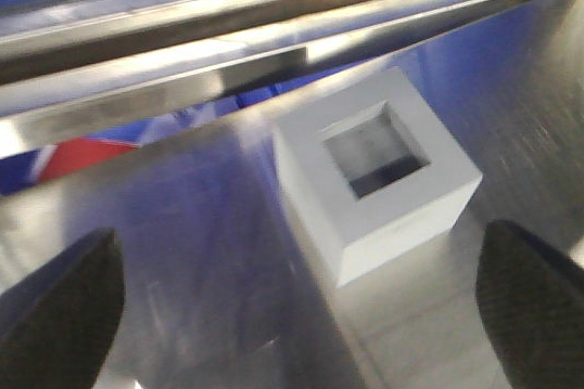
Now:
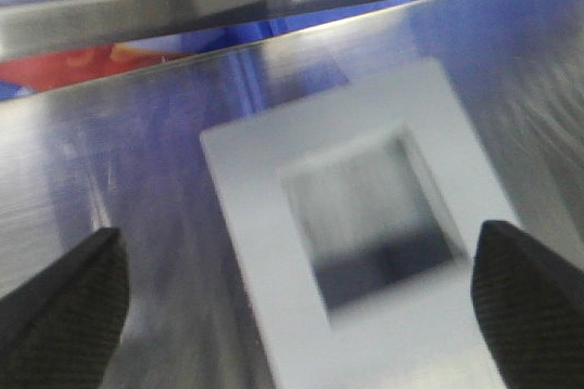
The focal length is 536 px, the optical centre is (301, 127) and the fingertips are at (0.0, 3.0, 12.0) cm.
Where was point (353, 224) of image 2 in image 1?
[364, 161]
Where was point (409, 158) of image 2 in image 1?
[392, 123]
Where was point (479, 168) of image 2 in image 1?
[430, 117]
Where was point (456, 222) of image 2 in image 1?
[422, 146]
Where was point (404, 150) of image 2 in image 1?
[389, 119]
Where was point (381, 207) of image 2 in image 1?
[379, 152]
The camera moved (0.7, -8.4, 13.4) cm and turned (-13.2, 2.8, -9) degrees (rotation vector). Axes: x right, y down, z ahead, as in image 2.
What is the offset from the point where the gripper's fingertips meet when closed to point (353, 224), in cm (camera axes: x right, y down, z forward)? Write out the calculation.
Match in image 1: (364, 161)
Lens distortion: small
With the camera's turn undone = (364, 161) rotated by (13.2, -2.8, 9) degrees = (342, 45)
Parallax in y = 45 - 224 = -179 px
Pixels from centre = 45 - 127 = -82 px
Depth = (focal length × move down - pixels from centre × move ahead) / parallax = (536 × (-8.4) - (-82) × 13.4) / (-179) = (-4502.4 - (-1098.8)) / (-179) = -3403.6 / (-179) = 19.0 cm
Right of the camera = (x - centre x) × depth / focal length = (353 - 301) × 19.0 / 536 = 1.8 cm
Down from the camera = (y - centre y) × depth / focal length = (224 - 127) × 19.0 / 536 = 3.4 cm
From the fingertips = (right, down, depth) - fingertips = (1.8, 3.4, 19.0) - (0.0, 3.0, 12.0) = (1.8, 0.4, 7.0) cm
If I closed now, would that point be between the fingertips? no
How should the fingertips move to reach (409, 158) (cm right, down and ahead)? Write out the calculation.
Match in image 1: (392, 123)
Lens distortion: small
With the camera's turn undone = (392, 123) rotated by (13.2, -2.8, 9) degrees = (377, 11)
Parallax in y = 11 - 158 = -147 px
Pixels from centre = 11 - 127 = -116 px
Depth = (focal length × move down - pixels from centre × move ahead) / parallax = (536 × (-8.4) - (-116) × 13.4) / (-147) = (-4502.4 - (-1554.4)) / (-147) = -2948 / (-147) = 20.1 cm
Right of the camera = (x - centre x) × depth / focal length = (409 - 301) × 20.1 / 536 = 4.1 cm
Down from the camera = (y - centre y) × depth / focal length = (158 - 127) × 20.1 / 536 = 1.2 cm
From the fingertips = (right, down, depth) - fingertips = (4.1, 1.2, 20.1) - (0.0, 3.0, 12.0) = (4.1, -1.8, 8.1) cm
If I closed now, would that point be between the fingertips? no
